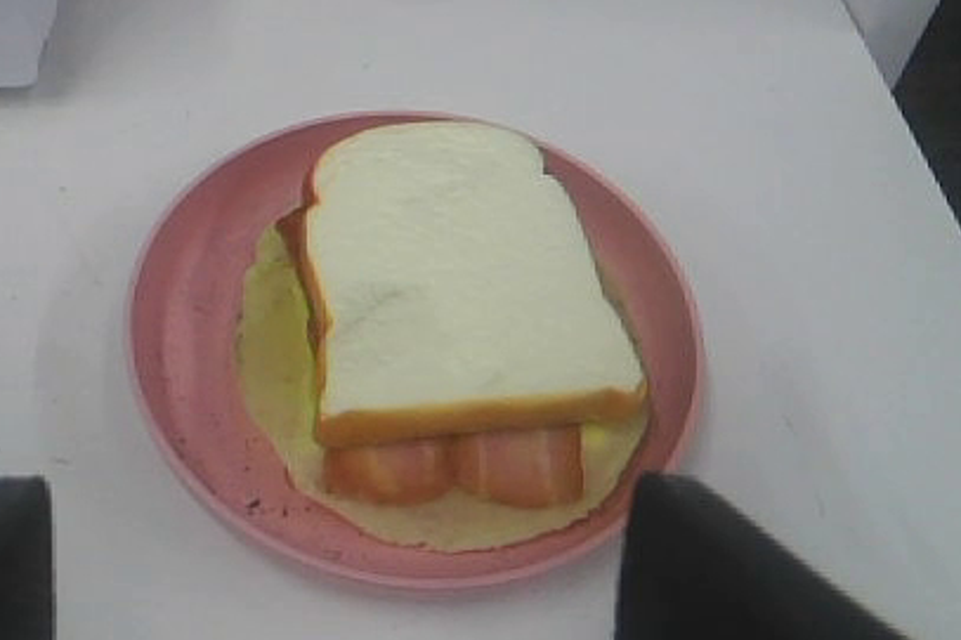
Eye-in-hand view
The round pink plate at (187, 348) sideways from the fingers: how far?
A. left 5 cm
B. right 5 cm
A. left 5 cm
Report the distance the sandwich at (459, 312) lies ahead of the fingertips along the gripper's heading.
A. 51 cm
B. 14 cm
C. 26 cm
C. 26 cm
If we only count the gripper's forward direction, how far is the round pink plate at (187, 348) from the fingertips?
A. 15 cm
B. 30 cm
B. 30 cm
Determine the left-right offset of the sandwich at (459, 312) from the fingertips.
A. left 5 cm
B. right 5 cm
B. right 5 cm
